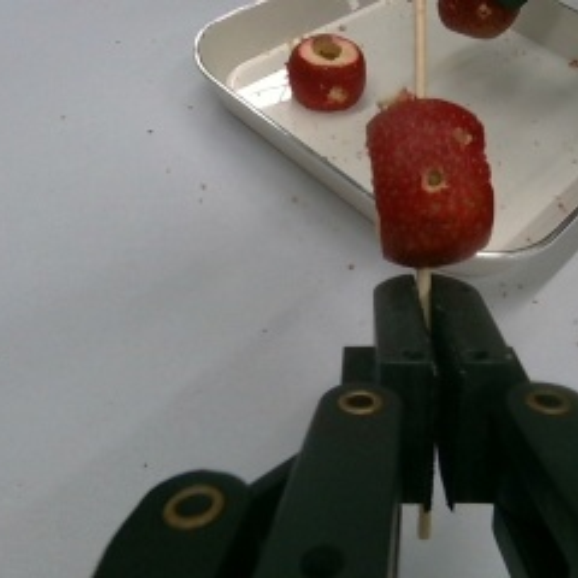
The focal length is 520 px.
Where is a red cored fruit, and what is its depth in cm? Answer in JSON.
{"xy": [326, 61], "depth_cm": 18.5}
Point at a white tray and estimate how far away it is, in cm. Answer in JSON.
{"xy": [576, 97], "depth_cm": 21.8}
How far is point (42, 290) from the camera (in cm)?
14.6
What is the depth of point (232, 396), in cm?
13.4
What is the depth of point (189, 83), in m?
0.204
